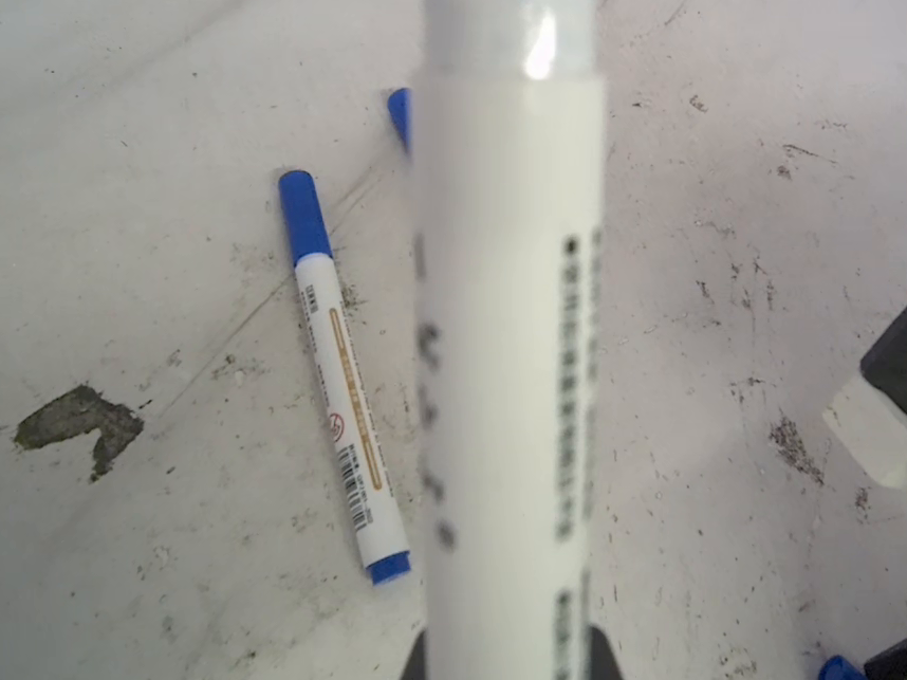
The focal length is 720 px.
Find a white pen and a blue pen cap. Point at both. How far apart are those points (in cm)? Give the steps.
White pen: pixel (481, 177), depth ~ 4.6 cm
Blue pen cap: pixel (297, 185), depth ~ 26.5 cm
Gap across the image ~ 8.1 cm
Depth gap = 26.5 - 4.6 = 21.9 cm
Total distance = sqrt(gap across the image**2 + depth gap**2) = sqrt(8.1**2 + 21.9**2) = 23.3 cm
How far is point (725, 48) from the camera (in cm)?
40.4
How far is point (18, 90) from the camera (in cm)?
25.9
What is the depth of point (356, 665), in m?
0.21
